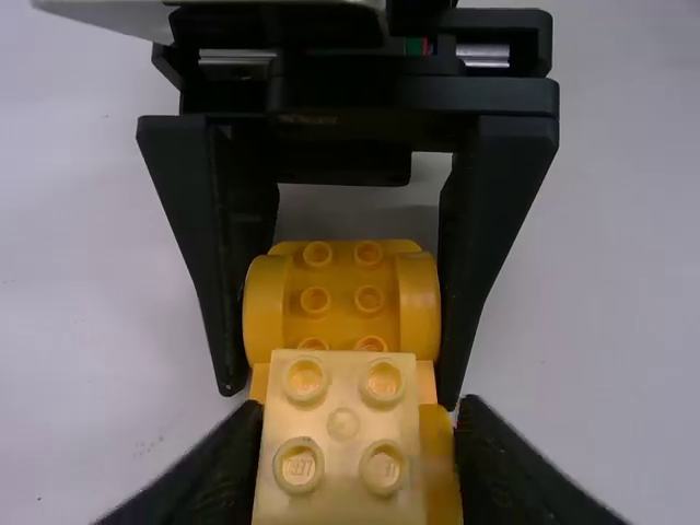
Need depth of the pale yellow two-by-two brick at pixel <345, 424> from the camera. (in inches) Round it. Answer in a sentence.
The depth is 3 inches.
